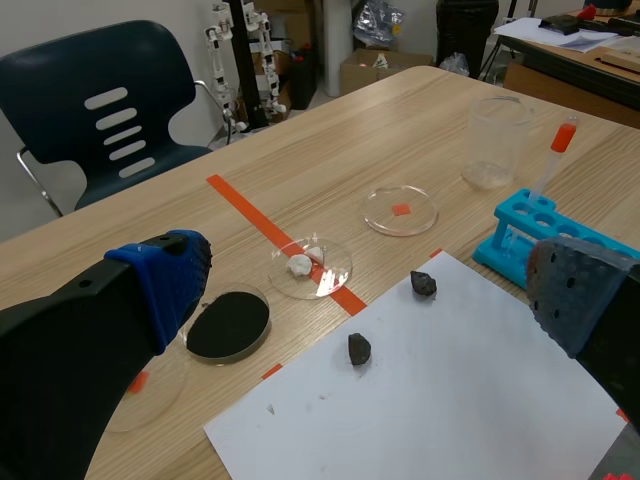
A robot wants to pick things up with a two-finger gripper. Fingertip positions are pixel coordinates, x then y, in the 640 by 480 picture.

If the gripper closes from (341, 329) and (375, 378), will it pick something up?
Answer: Yes

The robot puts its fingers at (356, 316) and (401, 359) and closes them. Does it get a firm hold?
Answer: No

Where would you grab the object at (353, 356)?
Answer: [[337, 354], [382, 349]]

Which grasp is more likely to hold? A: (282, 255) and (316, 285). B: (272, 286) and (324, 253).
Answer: A

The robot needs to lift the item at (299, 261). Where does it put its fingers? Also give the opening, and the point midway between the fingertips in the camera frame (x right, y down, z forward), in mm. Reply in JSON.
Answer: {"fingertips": [[286, 257], [316, 280]], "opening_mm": 49, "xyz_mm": [-25, 23, 426]}

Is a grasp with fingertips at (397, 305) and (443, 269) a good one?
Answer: Yes

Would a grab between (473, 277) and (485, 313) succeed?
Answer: No

